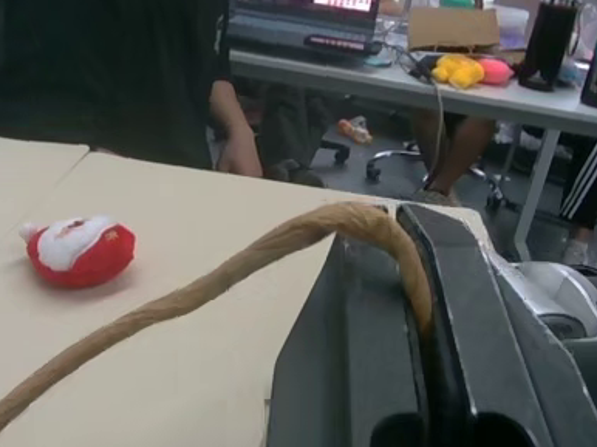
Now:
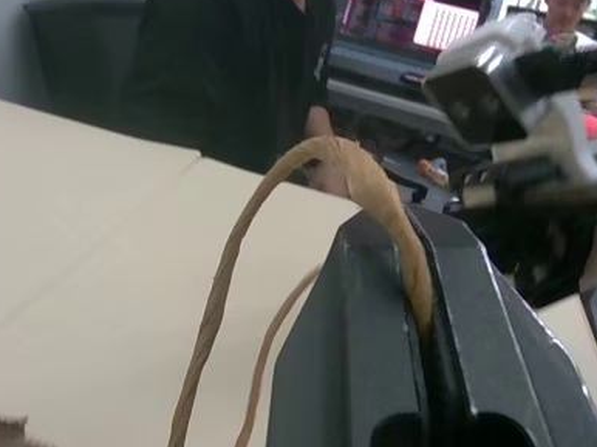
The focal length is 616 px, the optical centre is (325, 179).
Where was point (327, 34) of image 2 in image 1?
[221, 5]
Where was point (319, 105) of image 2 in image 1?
[222, 80]
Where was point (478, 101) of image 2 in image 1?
moved
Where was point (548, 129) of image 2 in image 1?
moved
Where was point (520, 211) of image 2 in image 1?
moved
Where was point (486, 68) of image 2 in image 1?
moved
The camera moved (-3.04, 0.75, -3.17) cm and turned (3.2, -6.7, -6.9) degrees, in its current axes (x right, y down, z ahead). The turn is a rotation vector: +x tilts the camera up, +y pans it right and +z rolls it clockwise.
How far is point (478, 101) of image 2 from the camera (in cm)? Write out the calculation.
Match in image 1: it moved, so can't triangulate
Estimated depth: about 25.6 cm
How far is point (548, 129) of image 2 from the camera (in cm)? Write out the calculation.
Match in image 1: it moved, so can't triangulate
Estimated depth: about 25.1 cm
